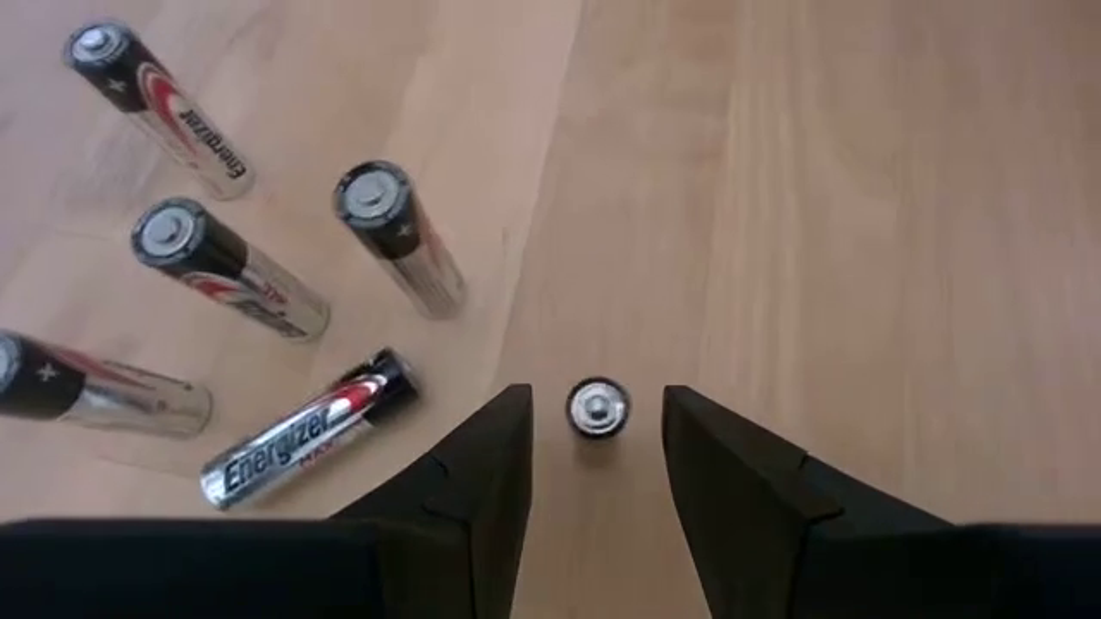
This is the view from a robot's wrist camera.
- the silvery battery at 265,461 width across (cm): 1.2
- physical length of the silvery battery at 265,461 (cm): 5.0
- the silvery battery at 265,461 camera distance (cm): 12.3
